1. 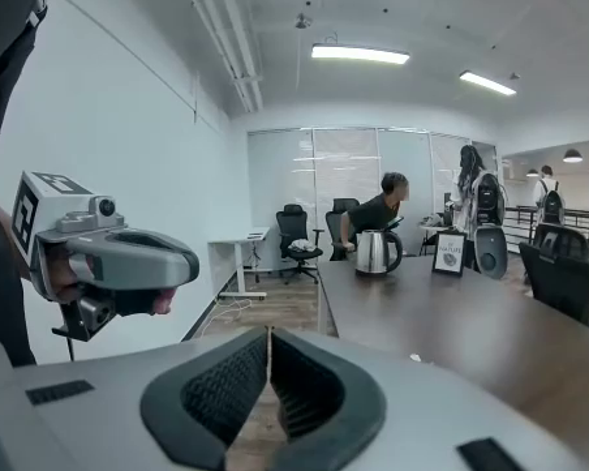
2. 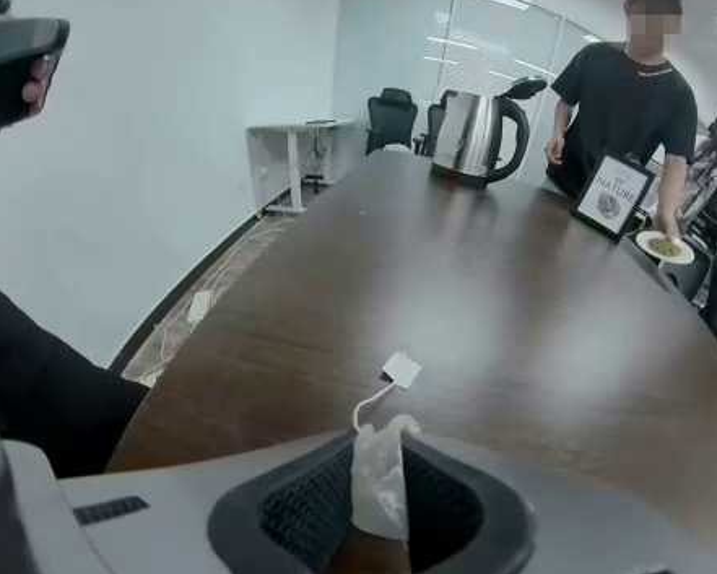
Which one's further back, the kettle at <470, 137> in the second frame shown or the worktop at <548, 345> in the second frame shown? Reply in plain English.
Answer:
The kettle, by depth.
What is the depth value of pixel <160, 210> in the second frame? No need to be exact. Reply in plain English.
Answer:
Estimated at 1.1 m.
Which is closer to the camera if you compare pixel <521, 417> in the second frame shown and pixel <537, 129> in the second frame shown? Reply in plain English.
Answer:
Pixel <521, 417> in the second frame shown is the nearer one.
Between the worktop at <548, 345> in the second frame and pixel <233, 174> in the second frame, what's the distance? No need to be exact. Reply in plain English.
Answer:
Estimated: 2.0 m.
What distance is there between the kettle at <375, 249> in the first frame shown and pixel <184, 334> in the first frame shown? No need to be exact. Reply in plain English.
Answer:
Estimated: 1.6 m.
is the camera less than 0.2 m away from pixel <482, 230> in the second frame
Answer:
No.
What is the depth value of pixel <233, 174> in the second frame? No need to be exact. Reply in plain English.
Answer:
The camera is 1.6 m from pixel <233, 174> in the second frame.
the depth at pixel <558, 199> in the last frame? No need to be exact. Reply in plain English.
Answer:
0.6 m.
